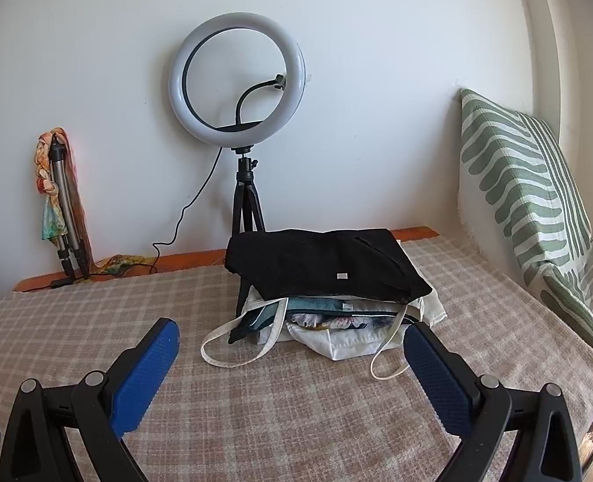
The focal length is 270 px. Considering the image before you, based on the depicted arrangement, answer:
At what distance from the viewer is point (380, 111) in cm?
54.9

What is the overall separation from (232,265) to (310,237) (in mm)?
150

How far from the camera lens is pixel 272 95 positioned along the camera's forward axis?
1.555ft

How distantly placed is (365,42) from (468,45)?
0.372 meters

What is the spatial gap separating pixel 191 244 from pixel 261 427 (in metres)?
0.437

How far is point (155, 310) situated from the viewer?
389 mm

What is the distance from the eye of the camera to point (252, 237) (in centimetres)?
36.7

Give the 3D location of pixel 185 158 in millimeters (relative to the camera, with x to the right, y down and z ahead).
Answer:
(-218, -163, 489)

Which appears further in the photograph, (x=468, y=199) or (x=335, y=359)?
(x=468, y=199)

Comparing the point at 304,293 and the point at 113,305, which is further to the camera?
the point at 113,305

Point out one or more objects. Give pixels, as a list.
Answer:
- ring light (238, 78)

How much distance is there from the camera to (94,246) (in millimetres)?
500

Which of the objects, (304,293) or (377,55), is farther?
(377,55)

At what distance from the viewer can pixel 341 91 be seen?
50.9cm

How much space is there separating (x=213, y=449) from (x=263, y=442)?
0.050 meters

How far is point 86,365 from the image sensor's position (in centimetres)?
26.5

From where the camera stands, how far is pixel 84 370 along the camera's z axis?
0.836 feet

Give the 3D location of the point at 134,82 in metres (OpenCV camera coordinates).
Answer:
(-0.312, -0.310, 0.391)
